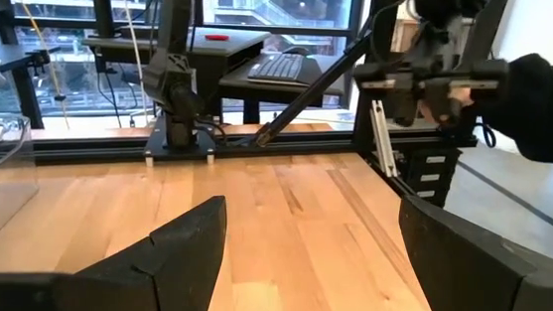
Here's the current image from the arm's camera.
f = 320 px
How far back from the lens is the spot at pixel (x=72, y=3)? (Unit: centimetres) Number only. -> 255.5
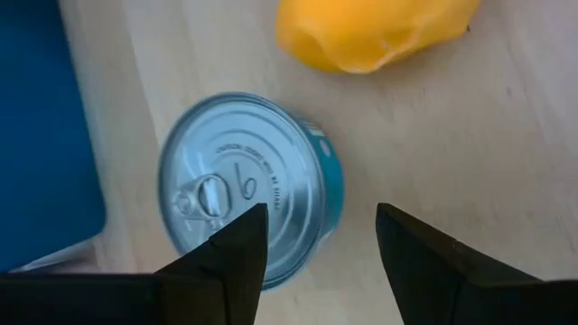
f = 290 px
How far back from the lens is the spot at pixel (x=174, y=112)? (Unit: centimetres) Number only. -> 18.4
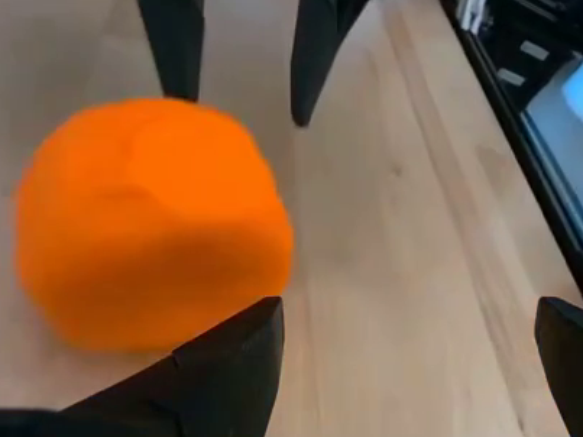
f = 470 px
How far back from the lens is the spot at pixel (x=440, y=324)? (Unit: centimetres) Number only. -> 22.3
